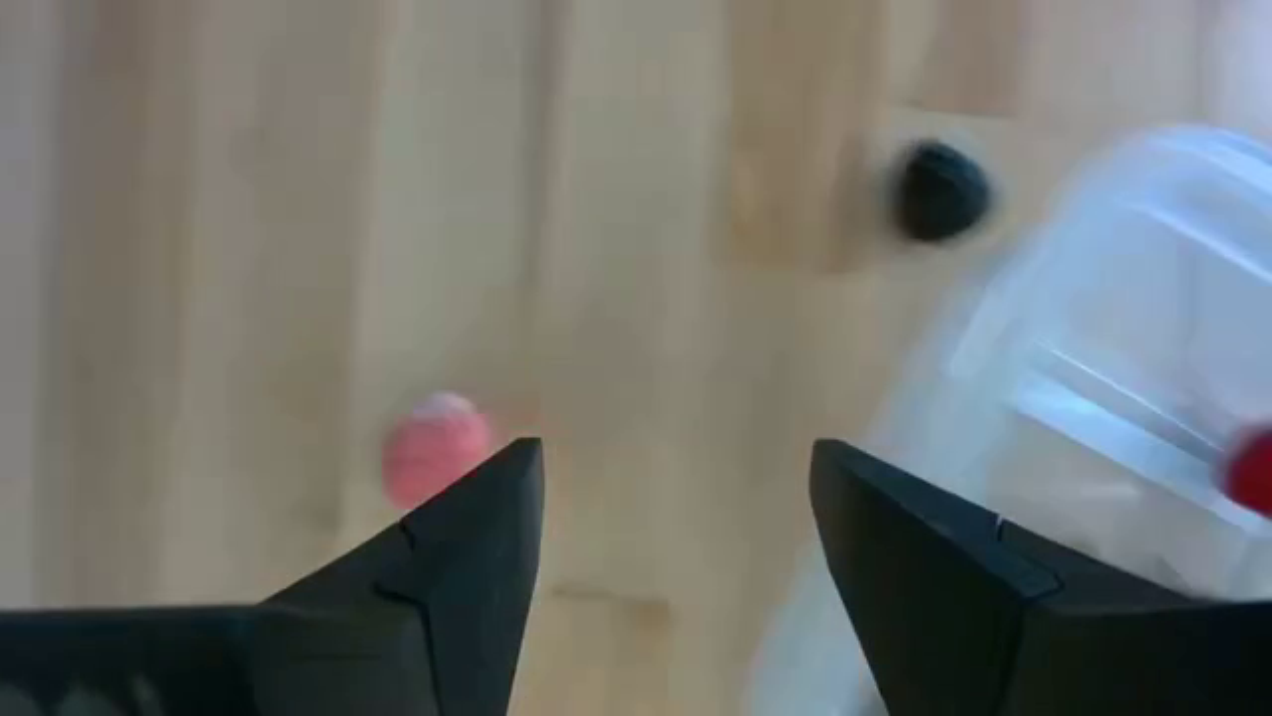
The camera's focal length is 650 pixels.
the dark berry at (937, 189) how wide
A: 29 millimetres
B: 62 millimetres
A
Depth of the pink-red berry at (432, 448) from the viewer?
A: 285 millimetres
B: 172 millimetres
B
